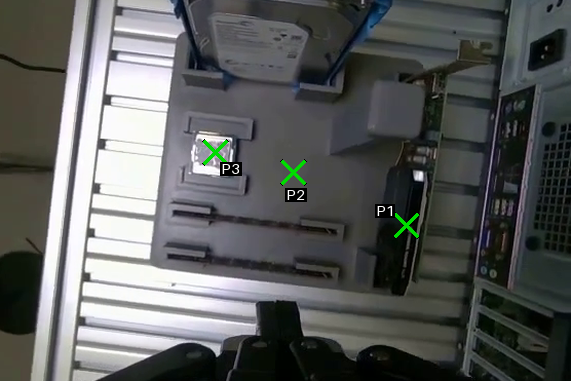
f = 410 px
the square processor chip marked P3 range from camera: 340 millimetres
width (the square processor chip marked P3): 36 millimetres
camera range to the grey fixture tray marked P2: 351 millimetres
